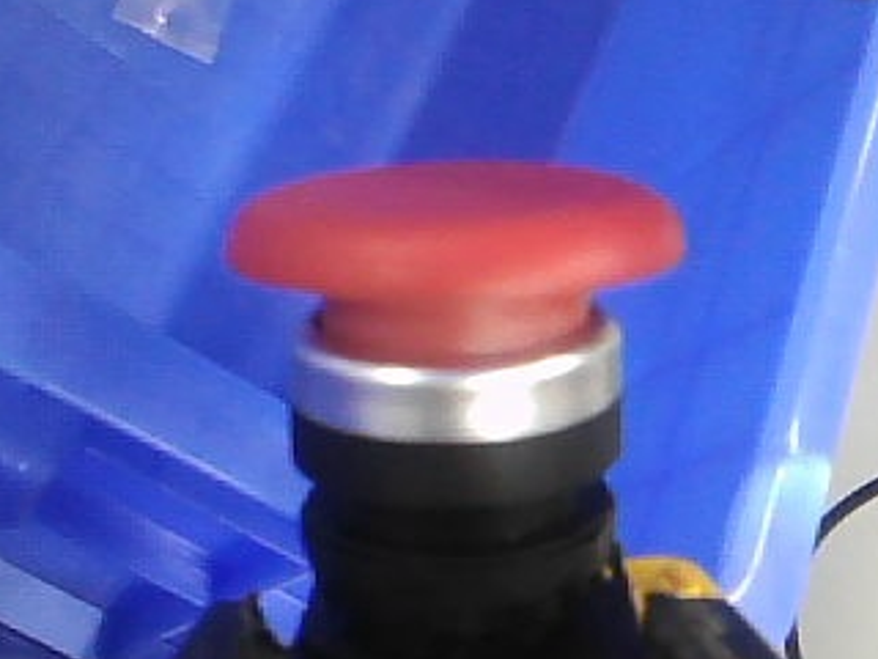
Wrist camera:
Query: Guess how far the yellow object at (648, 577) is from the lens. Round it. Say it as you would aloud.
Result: Thirteen centimetres
